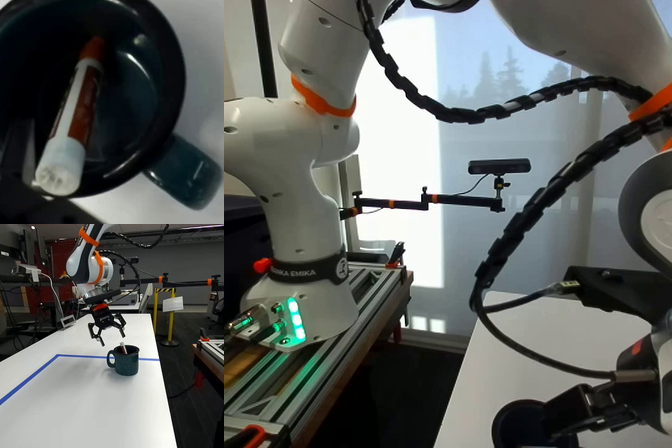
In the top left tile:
The camera's distance to pixel (139, 89) is greater than its distance to the marker at (76, 107) by 2 in.
The camera's distance to pixel (172, 11) comes out to 12 in.
Along the camera's viewing axis, the mug at (177, 74) is 8 in out.
The z-distance from the camera to pixel (107, 202) is 11 in.
The range offset of pixel (217, 143) beyond pixel (92, 107) is 3 in.
The z-distance from the camera to pixel (14, 17) is 8 in.
The distance separating the mug at (177, 74) and the marker at (76, 107) is roughly 2 in.
The range from the camera to pixel (151, 41) is 8 in.
